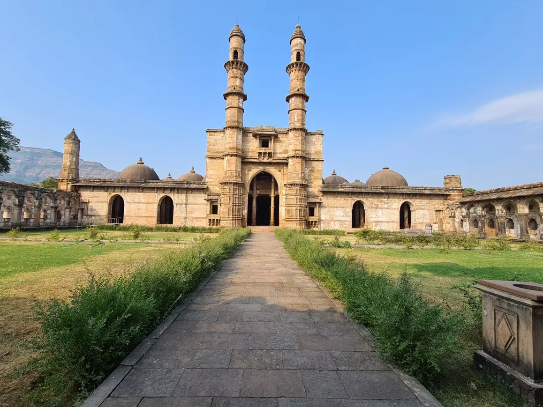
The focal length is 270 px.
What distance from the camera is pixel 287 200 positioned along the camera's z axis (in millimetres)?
26095

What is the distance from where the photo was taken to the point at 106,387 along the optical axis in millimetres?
2369

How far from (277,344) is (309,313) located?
1.26m

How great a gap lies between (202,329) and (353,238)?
19.5 metres

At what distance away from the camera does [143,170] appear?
3312 cm

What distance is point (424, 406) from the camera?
2.26 meters

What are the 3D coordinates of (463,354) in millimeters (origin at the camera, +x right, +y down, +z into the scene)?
(2227, 1755, 3268)

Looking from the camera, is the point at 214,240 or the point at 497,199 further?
the point at 497,199

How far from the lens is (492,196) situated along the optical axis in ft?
72.4

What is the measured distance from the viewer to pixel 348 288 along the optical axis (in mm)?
4581

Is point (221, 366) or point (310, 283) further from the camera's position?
point (310, 283)

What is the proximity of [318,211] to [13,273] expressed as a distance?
76.2 ft

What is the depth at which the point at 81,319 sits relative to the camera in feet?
8.57

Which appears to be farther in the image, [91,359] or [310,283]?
[310,283]

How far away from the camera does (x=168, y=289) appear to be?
4.49m

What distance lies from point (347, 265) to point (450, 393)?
149 inches

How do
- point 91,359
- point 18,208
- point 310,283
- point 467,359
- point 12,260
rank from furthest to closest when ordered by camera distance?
1. point 18,208
2. point 12,260
3. point 310,283
4. point 467,359
5. point 91,359

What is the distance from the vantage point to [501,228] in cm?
2129

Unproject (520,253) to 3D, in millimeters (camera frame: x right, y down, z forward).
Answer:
(11689, 2351, 13265)

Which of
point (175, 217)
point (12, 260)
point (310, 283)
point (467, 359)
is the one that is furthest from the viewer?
point (175, 217)

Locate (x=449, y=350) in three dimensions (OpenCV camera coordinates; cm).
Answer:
(179, 148, 282)

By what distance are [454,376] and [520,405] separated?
53 centimetres

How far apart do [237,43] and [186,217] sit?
17.7m
